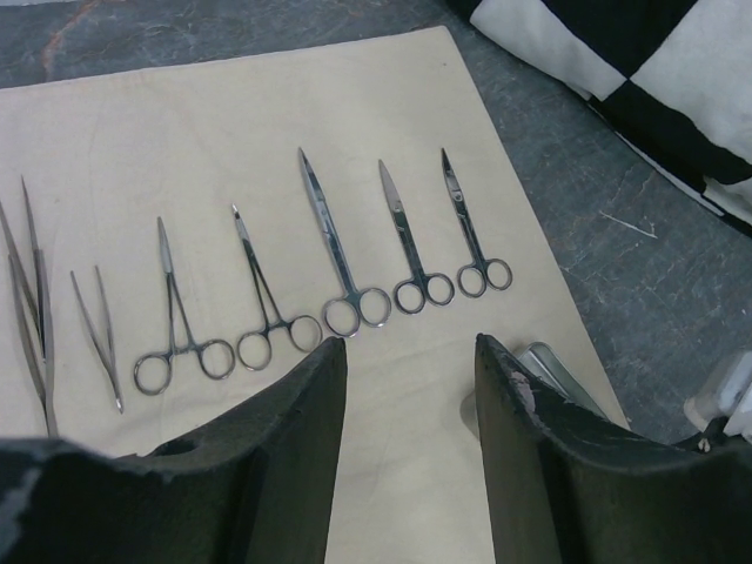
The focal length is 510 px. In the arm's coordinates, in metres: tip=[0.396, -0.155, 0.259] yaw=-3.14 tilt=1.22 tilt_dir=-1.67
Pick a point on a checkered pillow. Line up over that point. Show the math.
Checkered pillow: pixel (749, 91)
Going straight down, the gripper lands at: (321, 410)
Gap right in the image ≈ 0.307 m
Gap up in the image ≈ 0.241 m
Image right, in the arm's axes = (cos(yaw), sin(yaw)) = (cos(-3.14), sin(-3.14)) = (-1.000, -0.002)
Image up, in the arm's axes = (-sin(yaw), cos(yaw)) = (0.002, -1.000)
Move = gap right · image right + gap up · image up = 0.307 · (-1.000, -0.002) + 0.241 · (0.002, -1.000) = (-0.307, -0.242) m
Goal = tip + move = (0.396, -0.155) + (-0.307, -0.242) = (0.089, -0.397) m
Distance to move = √((-0.307)² + (-0.242)²) = 0.391 m
Already lined up (within 0.02 m)? 0.391 ≥ 0.02, so no
